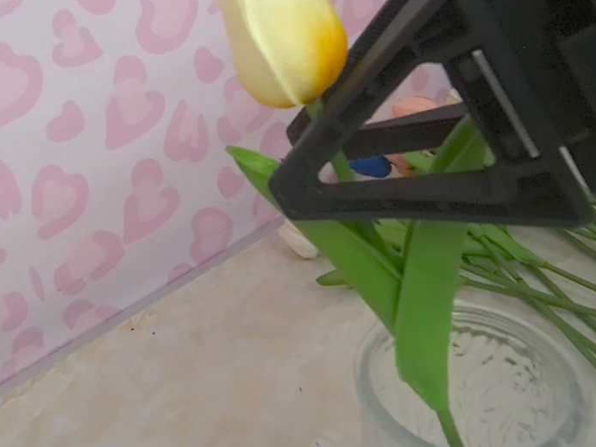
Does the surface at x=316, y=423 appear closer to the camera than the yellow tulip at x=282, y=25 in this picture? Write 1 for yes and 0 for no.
0

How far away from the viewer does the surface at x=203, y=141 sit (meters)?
Looks like 0.586 m.

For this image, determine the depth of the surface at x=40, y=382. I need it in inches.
Its depth is about 19.2 in.

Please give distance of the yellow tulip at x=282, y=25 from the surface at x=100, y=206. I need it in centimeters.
Looks like 41.9 cm.

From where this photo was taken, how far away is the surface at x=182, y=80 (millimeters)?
Roughly 546 mm from the viewpoint.

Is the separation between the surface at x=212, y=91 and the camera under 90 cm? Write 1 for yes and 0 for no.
1

